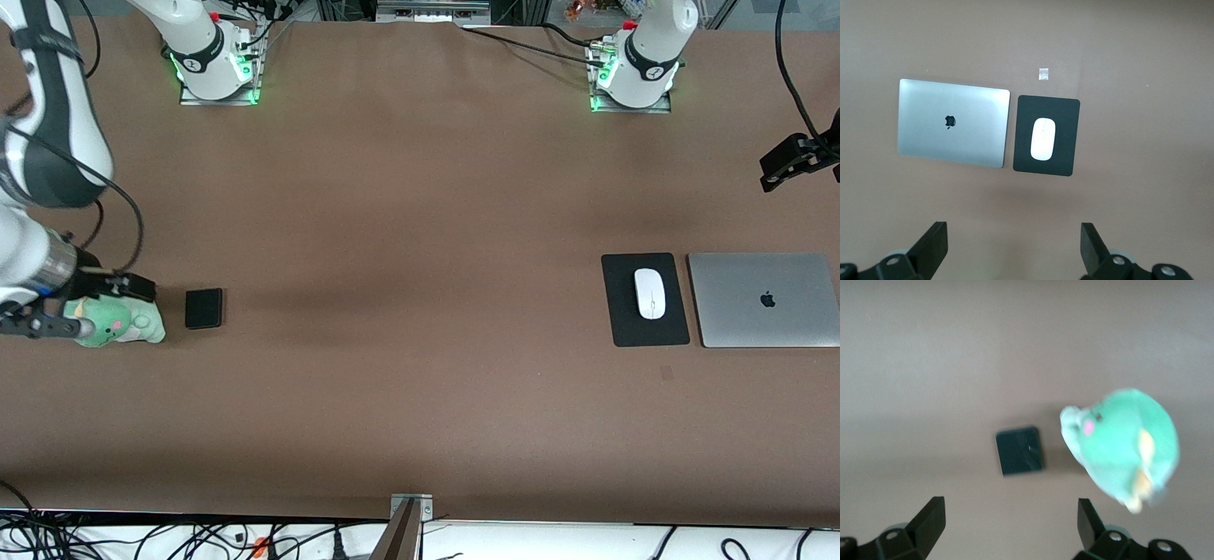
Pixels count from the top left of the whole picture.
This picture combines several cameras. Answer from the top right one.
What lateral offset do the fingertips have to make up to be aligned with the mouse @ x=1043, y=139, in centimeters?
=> Roughly 4.7 centimeters right for the mouse @ x=1043, y=139.
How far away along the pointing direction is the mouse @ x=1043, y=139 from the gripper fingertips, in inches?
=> Approx. 17.5 inches.
